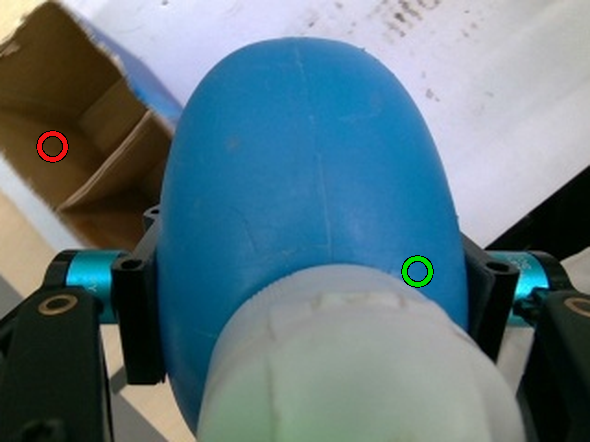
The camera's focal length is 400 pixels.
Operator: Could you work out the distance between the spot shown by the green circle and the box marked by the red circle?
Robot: 34.2 cm
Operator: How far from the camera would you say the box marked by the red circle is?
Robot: 32.1 cm
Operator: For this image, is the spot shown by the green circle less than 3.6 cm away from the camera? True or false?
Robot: false
